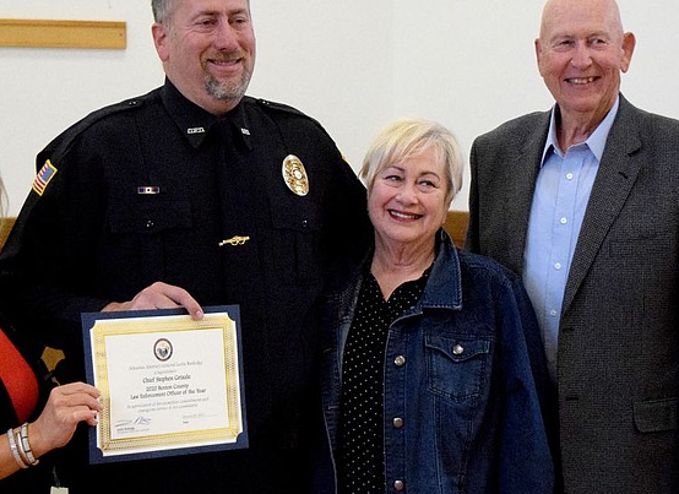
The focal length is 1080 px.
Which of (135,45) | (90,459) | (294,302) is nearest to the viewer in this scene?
(90,459)

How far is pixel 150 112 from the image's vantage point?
234cm

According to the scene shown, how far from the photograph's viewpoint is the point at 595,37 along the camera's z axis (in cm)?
240

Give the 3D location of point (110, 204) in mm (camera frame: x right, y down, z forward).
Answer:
(-477, -90, 2243)

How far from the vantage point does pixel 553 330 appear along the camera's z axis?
93.7 inches

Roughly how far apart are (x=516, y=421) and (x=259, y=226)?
0.67 m

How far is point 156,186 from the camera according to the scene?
226 cm

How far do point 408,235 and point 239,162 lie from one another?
16.1 inches

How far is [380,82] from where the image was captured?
7638 millimetres

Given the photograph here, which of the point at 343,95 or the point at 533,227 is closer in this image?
the point at 533,227

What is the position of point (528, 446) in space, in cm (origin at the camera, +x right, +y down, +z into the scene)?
(38, 40, 217)

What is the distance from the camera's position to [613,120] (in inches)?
96.0

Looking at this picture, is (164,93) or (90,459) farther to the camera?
(164,93)

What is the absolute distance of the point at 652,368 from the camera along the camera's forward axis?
2.32 meters

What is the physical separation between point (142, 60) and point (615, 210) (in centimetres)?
488

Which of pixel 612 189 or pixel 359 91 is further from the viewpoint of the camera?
pixel 359 91

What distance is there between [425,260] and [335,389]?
0.34 m

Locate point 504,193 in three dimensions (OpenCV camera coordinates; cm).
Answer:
(39, -13, 256)

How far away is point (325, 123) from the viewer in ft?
24.2

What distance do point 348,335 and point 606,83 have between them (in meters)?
0.80

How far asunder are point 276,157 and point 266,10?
4.97 m

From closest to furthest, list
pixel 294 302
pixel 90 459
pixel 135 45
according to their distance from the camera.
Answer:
pixel 90 459 → pixel 294 302 → pixel 135 45

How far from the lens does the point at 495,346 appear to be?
220 cm
